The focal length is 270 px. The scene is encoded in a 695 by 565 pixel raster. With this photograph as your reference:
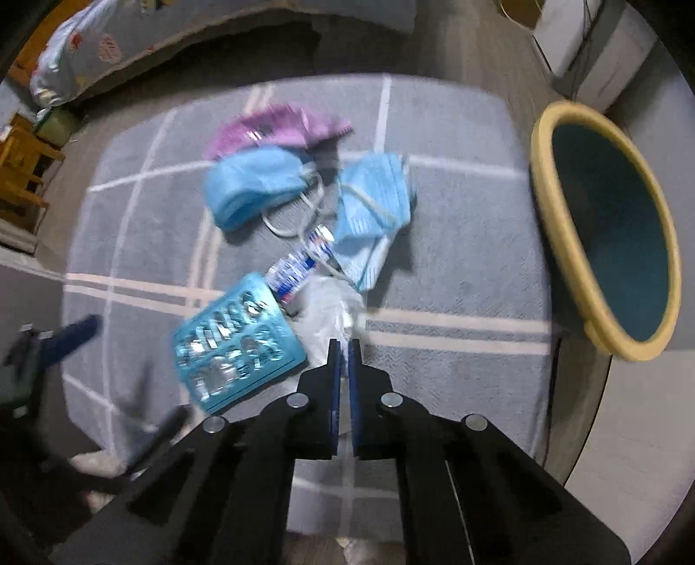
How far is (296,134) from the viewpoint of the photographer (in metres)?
0.169

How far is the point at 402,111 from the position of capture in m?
0.194

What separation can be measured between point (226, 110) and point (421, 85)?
0.199 m

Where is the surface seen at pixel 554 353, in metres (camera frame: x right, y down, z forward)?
(0.153, 0.050, 0.146)

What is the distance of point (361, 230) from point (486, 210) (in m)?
0.099

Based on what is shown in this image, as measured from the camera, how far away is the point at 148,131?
0.228m

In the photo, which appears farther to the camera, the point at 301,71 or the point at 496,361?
the point at 301,71

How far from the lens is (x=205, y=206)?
0.652 feet

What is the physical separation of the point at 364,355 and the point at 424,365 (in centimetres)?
3.9

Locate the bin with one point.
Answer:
(608, 230)

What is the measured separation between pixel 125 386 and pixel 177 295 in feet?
0.371

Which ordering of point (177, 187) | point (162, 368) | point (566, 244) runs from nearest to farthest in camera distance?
point (566, 244) < point (162, 368) < point (177, 187)

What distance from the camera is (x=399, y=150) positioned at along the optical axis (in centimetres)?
18.8

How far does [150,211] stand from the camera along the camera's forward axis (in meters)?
0.205

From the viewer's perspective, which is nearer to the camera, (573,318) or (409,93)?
(573,318)

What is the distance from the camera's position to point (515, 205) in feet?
0.547

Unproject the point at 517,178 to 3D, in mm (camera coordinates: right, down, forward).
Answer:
(140, -86, 170)

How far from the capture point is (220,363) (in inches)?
6.46
